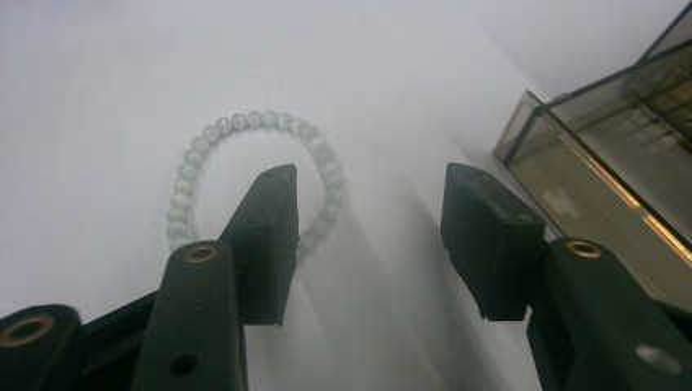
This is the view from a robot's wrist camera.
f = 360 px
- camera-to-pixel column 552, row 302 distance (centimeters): 6
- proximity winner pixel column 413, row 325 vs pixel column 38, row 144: pixel column 413, row 325
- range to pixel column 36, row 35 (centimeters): 16
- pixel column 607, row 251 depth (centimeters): 7
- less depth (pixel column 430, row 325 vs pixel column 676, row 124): pixel column 430, row 325
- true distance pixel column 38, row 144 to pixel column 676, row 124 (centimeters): 24
